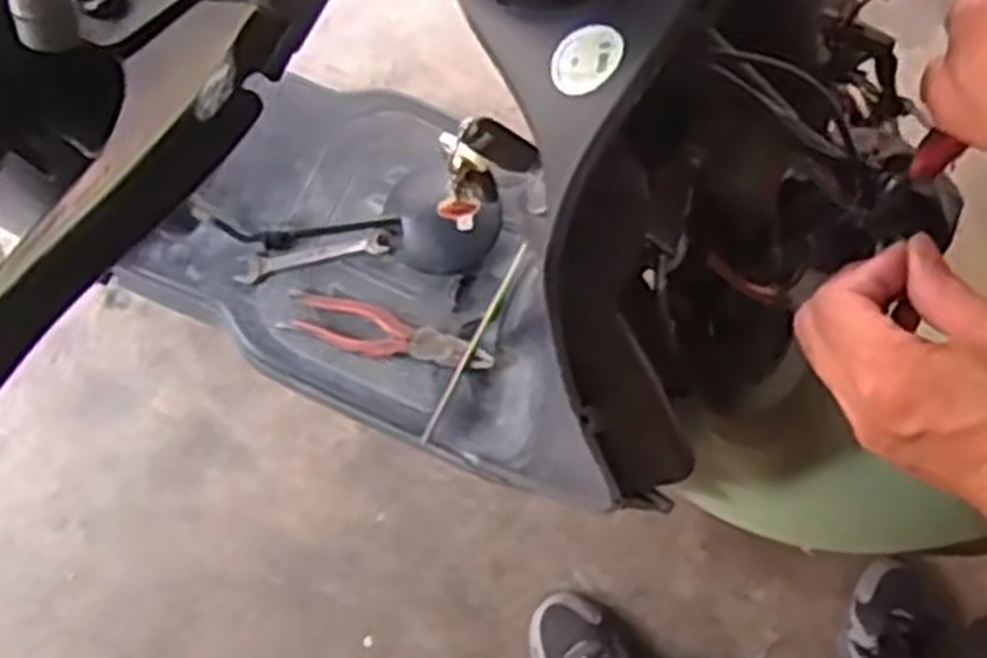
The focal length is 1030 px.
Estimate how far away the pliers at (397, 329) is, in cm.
94.7
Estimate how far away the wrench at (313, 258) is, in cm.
95.3
